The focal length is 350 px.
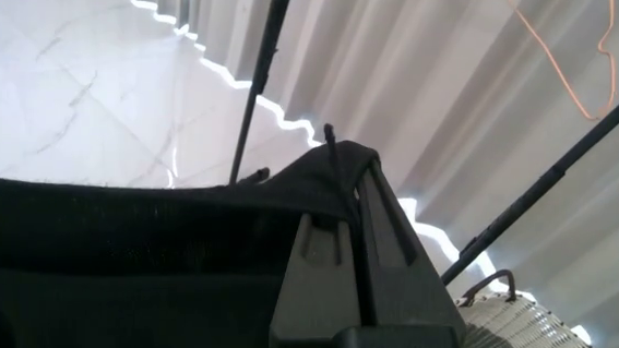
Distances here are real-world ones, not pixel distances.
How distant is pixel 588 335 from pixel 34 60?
2437 millimetres

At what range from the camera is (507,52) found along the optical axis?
3.470ft

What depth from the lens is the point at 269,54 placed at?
0.939 metres

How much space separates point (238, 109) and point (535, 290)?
1442mm

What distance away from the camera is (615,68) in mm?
918

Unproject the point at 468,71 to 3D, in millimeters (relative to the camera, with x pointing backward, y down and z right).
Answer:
(-1143, -339, 528)

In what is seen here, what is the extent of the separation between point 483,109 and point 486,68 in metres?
0.138

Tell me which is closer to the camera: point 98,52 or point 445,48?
point 445,48

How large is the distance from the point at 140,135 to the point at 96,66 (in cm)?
50.0

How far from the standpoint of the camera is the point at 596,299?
1.180m

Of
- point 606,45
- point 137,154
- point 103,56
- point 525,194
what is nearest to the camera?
point 525,194

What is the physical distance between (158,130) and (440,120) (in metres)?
1.100

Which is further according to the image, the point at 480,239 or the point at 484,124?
the point at 484,124

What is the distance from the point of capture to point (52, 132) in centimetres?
125.1

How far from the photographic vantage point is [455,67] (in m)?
1.163

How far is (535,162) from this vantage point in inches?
44.17

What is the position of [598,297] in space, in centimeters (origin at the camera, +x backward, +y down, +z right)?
(-117.2, 42.0, 98.4)

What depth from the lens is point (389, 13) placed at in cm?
123.7

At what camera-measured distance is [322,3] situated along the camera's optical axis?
1.341 metres

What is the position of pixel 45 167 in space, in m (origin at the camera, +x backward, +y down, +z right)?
(-1.134, -0.021, -0.850)

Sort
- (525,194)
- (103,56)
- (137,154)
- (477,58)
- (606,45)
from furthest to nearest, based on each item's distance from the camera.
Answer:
(103,56) → (137,154) → (477,58) → (606,45) → (525,194)

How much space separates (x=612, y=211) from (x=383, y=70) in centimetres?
86.9

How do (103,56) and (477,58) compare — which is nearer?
(477,58)
